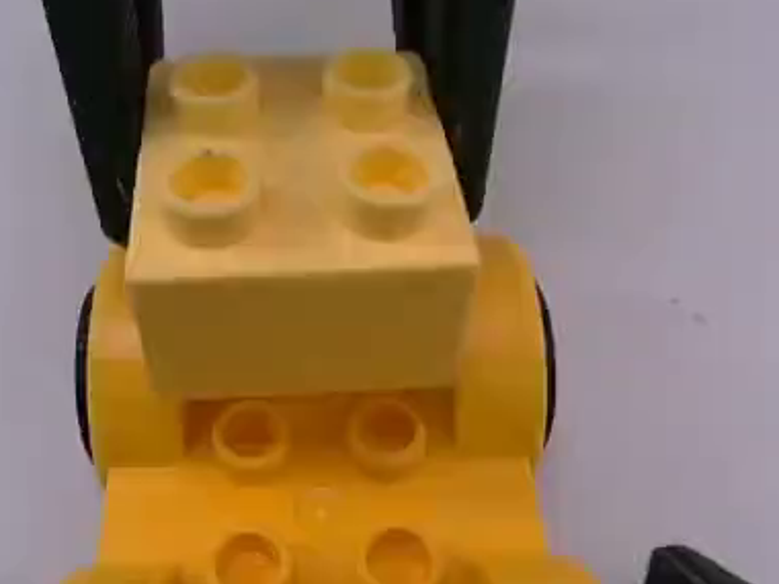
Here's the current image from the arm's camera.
Prompt: How much jaw opening does the pale yellow block located at (302, 253) require in centimeters? A rough figure will do.
Response: The width of the pale yellow block located at (302, 253) is 3 centimeters.

Prompt: How far away does the pale yellow block located at (302, 253) sit from the point where this was shot in centimeters? A rough figure will do.
Response: The estimated depth of the pale yellow block located at (302, 253) from the camera is 7 centimeters.

